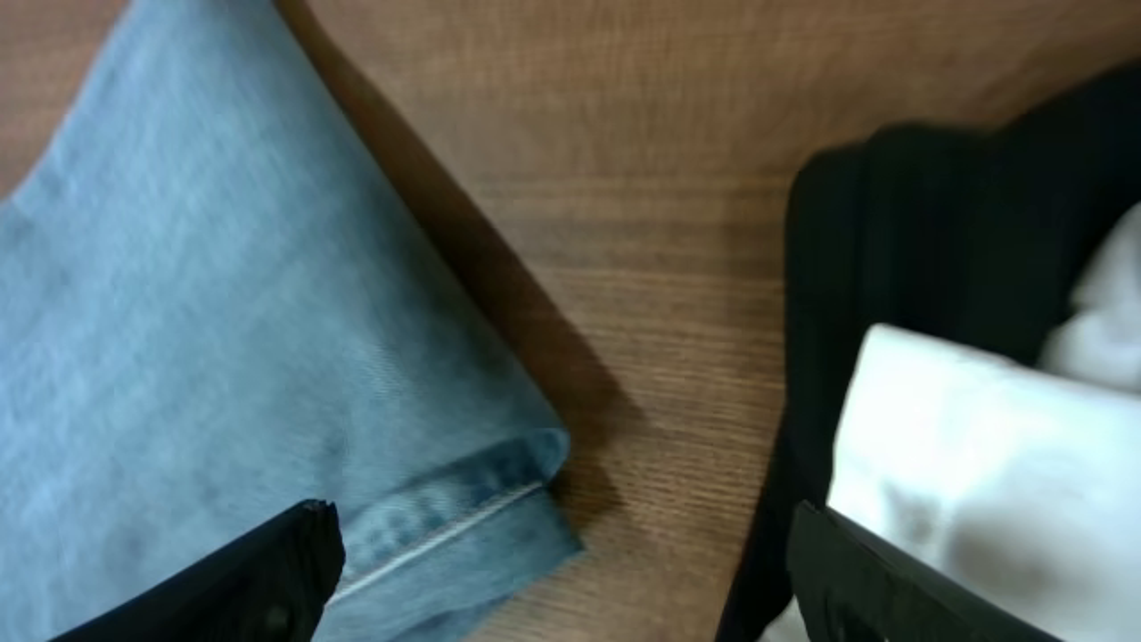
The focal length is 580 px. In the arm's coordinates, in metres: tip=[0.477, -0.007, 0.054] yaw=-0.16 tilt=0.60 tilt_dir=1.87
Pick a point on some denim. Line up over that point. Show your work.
Denim: at (259, 364)
Where the gripper would land: (634, 472)
Offset right in the image ≈ -0.104 m
Offset up in the image ≈ 0.028 m
Image right, in the arm's axes = (cos(yaw), sin(yaw)) = (cos(-0.16), sin(-0.16)) = (0.987, -0.159)
Image up, in the arm's axes = (-sin(yaw), cos(yaw)) = (0.159, 0.987)
Move = offset right · image right + offset up · image up = -0.104 · (0.987, -0.159) + 0.028 · (0.159, 0.987) = (-0.098, 0.044) m
Target = tip + move = (0.477, -0.007) + (-0.098, 0.044) = (0.379, 0.037) m
Distance to move = √((-0.098)² + 0.044²) = 0.107 m
Lined up before moving (within 0.02 m)? 0.107 ≥ 0.02, so no
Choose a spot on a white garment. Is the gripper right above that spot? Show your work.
White garment: at (988, 475)
Where the gripper would land: (634, 472)
Offset right in the image ≈ 0.068 m
Offset up in the image ≈ 0.009 m
Image right, in the arm's axes = (cos(yaw), sin(yaw)) = (cos(-0.16), sin(-0.16)) = (0.987, -0.159)
Image up, in the arm's axes = (-sin(yaw), cos(yaw)) = (0.159, 0.987)
Move = offset right · image right + offset up · image up = 0.068 · (0.987, -0.159) + 0.009 · (0.159, 0.987) = (0.069, -0.002) m
Target = tip + move = (0.477, -0.007) + (0.069, -0.002) = (0.546, -0.009) m
Distance to move = √(0.069² + (-0.002)²) = 0.069 m
Lined up (within 0.02 m)? 0.069 ≥ 0.02, so no
